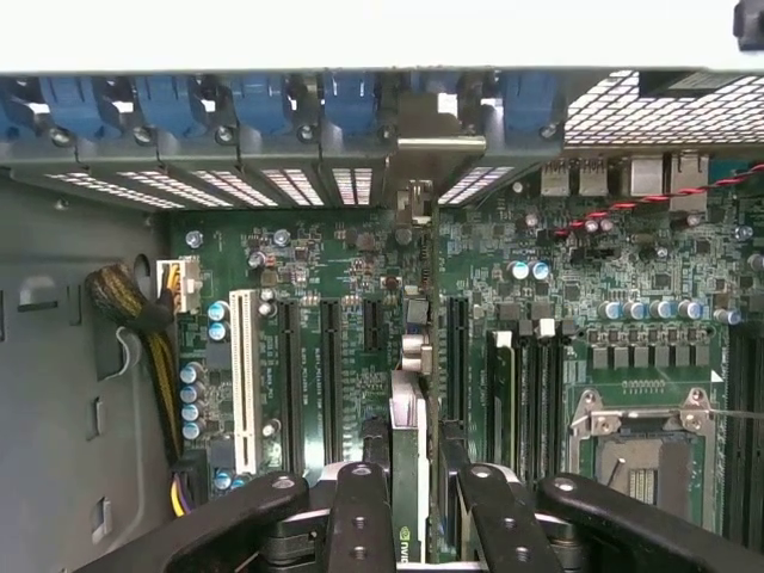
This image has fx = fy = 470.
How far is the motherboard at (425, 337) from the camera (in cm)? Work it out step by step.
True size ≈ 27.5 cm
Edges: (179, 325), (729, 354)
Apparent size = √((729 − 179)² + (354 − 325)²) = 551 px
Depth = focal length × true size / apparent size = 470 × 27.5 / 551 = 23.5 cm
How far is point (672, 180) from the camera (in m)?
0.201
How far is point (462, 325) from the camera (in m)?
0.224
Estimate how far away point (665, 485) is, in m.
0.236
